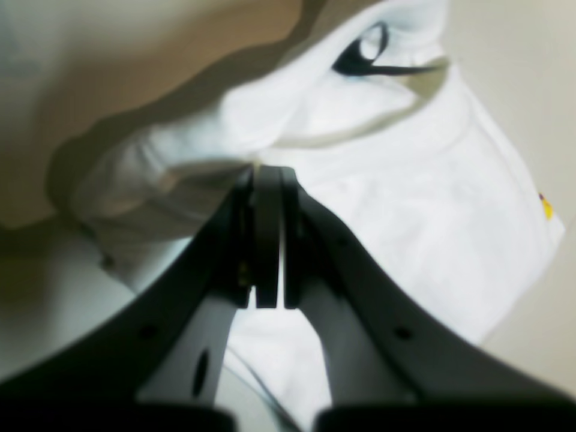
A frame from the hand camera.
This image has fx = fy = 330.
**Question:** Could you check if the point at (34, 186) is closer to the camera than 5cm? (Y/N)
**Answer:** N

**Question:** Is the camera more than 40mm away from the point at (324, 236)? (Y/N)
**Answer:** Y

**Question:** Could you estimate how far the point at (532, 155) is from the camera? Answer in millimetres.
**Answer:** Depth: 286mm.

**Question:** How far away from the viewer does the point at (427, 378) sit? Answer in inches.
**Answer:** I'd say 1.9in.

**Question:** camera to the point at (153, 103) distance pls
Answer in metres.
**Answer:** The camera is 0.140m from the point at (153, 103).

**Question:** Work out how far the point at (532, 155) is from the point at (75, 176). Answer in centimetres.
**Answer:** It's about 33.4cm.

